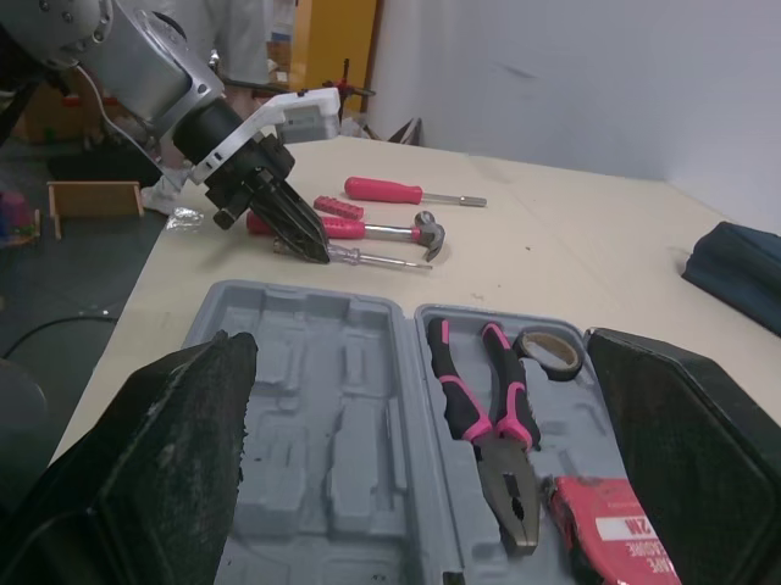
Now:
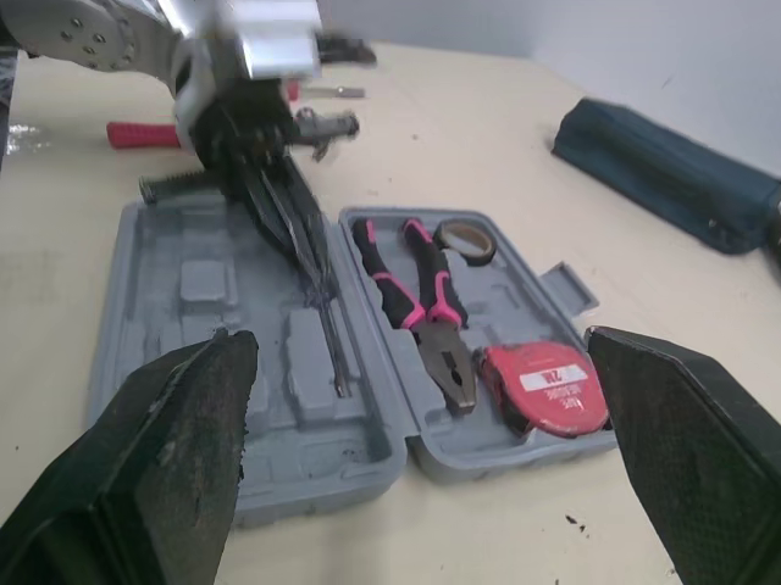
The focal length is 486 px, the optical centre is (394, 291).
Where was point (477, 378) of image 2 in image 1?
[544, 513]
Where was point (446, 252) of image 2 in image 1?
[524, 362]
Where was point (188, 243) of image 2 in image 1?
[264, 323]
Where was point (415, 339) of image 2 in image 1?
[476, 454]
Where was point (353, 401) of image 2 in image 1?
[393, 516]
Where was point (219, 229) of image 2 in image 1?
[295, 313]
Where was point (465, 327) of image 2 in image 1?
[537, 448]
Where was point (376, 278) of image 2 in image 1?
[443, 380]
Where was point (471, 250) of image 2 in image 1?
[554, 362]
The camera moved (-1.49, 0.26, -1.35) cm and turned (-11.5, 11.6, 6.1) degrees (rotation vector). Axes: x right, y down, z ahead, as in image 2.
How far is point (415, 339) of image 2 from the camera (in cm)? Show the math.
Same point in image 1: (476, 454)
Lens distortion: small
With the camera's turn undone = (476, 454) rotated by (11.5, -11.6, -6.1) degrees = (386, 345)
Parallax in x = 386 - 415 = -29 px
Pixels from centre = 386 - 394 = -8 px
Depth = (focal length * move right - pixels from centre * move ahead) / parallax = (486 * (-1.49) - (-8) * (-1.35)) / (-29) = (-724.14 - 10.8) / (-29) = -734.94 / (-29) = 25.3 cm
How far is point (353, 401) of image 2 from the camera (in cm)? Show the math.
Same point in image 1: (393, 516)
Lens distortion: small
With the camera's turn undone = (393, 516) rotated by (11.5, -11.6, -6.1) degrees = (314, 413)
Parallax in x = 314 - 353 = -39 px
Pixels from centre = 314 - 394 = -80 px
Depth = (focal length * move right - pixels from centre * move ahead) / parallax = (486 * (-1.49) - (-80) * (-1.35)) / (-39) = (-724.14 - 108) / (-39) = -832.14 / (-39) = 21.3 cm
